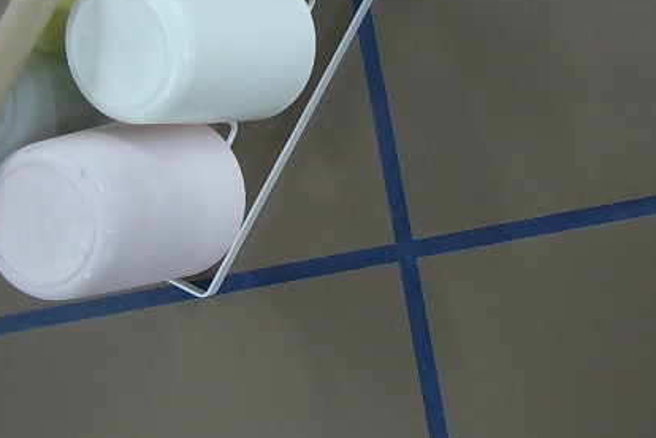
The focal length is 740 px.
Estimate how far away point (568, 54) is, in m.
0.421
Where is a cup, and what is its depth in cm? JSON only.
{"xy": [110, 208], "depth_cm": 25.9}
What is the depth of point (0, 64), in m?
0.259
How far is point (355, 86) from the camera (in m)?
0.425
